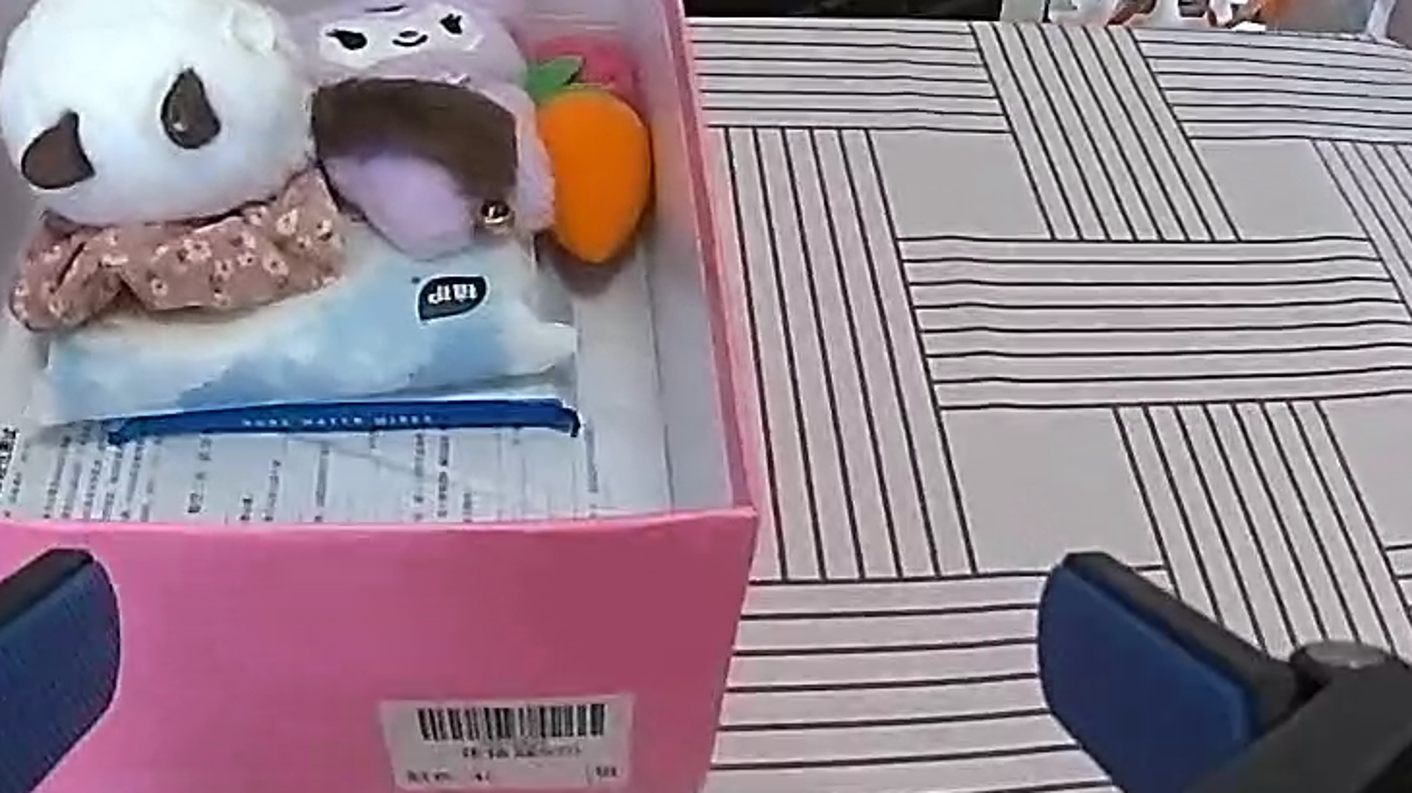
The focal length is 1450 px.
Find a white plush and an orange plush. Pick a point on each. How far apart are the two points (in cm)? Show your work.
White plush: pixel (151, 28), depth ~ 35.2 cm
Orange plush: pixel (592, 132), depth ~ 41.6 cm
Gap in the image plane ~ 11.4 cm
Depth gap = 41.6 - 35.2 = 6.4 cm
Total distance = sqrt(gap in the image plane**2 + depth gap**2) = sqrt(11.4**2 + 6.4**2) = 13.1 cm
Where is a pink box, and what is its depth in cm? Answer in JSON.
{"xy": [269, 646], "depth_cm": 25.6}
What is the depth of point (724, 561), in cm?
24.4
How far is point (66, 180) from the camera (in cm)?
34.7
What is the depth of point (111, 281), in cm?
36.7
